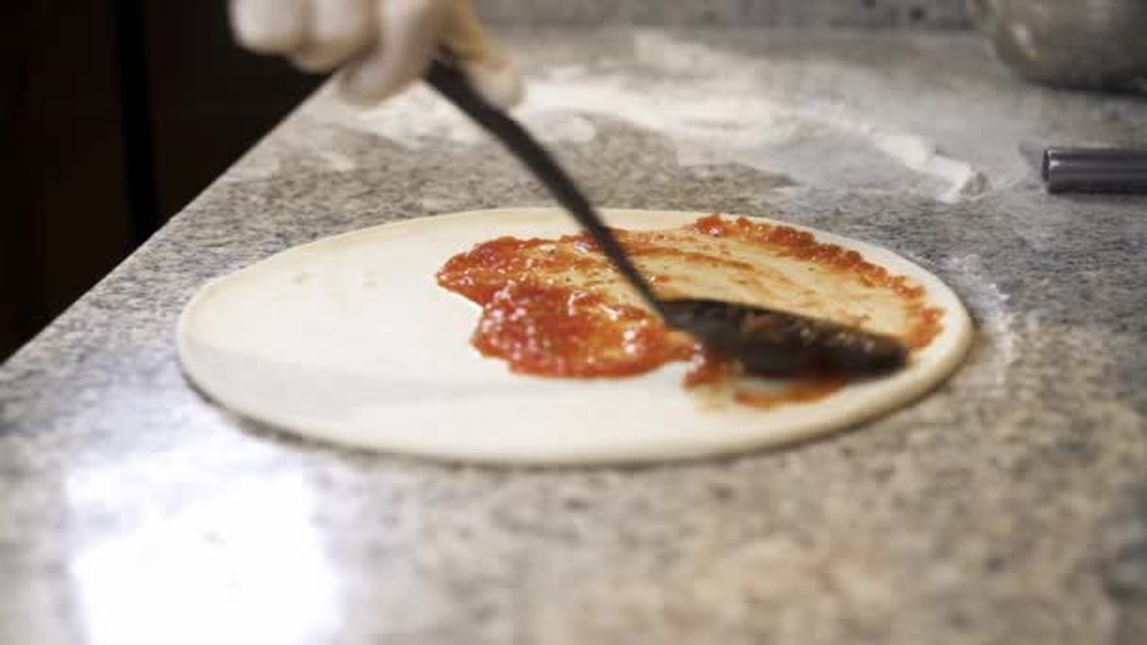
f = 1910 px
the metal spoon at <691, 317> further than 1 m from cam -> no
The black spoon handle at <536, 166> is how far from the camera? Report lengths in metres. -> That's 0.766 m.
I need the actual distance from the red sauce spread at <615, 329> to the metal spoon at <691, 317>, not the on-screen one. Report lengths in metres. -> It comes to 0.038 m.
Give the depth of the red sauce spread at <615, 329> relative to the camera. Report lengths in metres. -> The depth is 0.809 m.
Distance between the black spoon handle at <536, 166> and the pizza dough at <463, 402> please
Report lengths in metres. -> Close to 0.100 m.
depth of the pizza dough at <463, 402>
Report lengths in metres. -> 0.743 m or so.
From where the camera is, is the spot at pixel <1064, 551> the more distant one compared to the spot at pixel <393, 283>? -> no
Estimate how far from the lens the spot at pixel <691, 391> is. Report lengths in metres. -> 0.752 m from the camera.
